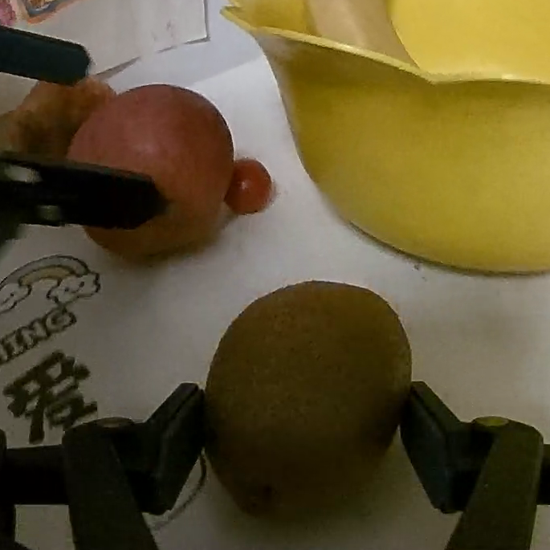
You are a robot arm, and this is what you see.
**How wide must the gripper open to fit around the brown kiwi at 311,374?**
My estimate is 0.043 m.

